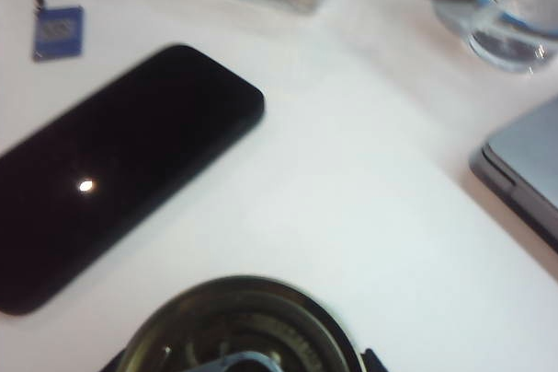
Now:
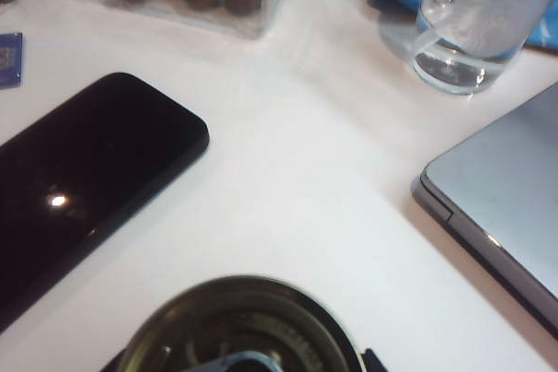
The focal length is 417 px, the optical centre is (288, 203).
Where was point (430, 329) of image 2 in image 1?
[491, 300]
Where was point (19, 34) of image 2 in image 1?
[79, 7]
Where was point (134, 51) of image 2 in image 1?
[190, 24]
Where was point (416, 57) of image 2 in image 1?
[474, 34]
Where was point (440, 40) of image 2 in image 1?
[502, 15]
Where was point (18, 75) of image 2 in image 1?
[78, 45]
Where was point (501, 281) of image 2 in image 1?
out of view
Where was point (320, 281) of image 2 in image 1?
[377, 249]
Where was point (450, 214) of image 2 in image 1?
[513, 187]
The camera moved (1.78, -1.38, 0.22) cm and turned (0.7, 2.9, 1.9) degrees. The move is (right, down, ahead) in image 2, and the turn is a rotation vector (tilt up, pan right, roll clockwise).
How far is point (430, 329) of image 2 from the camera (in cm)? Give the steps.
In image 1: (491, 300)
Lens distortion: small
Corrected for the turn = (491, 300) rotated by (-0.7, -2.9, -1.9) degrees = (469, 297)
Parallax in x = 469 - 430 = 39 px
Pixels from centre = 469 - 288 = 181 px
Depth = (focal length · move right - pixels from centre · move ahead) / parallax = (417 · 1.78 - 181 · 0.22) / 39 = (742.26 - 39.82) / 39 = 702.44 / 39 = 18.0 cm
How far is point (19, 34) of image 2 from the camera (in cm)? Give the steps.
In image 1: (79, 7)
Lens distortion: small
Corrected for the turn = (79, 7) rotated by (-0.7, -2.9, -1.9) degrees = (47, 15)
Parallax in x = 47 - 19 = 28 px
Pixels from centre = 47 - 288 = -241 px
Depth = (focal length · move right - pixels from centre · move ahead) / parallax = (417 · 1.78 - (-241) · 0.22) / 28 = (742.26 - (-53.02)) / 28 = 795.28 / 28 = 28.4 cm
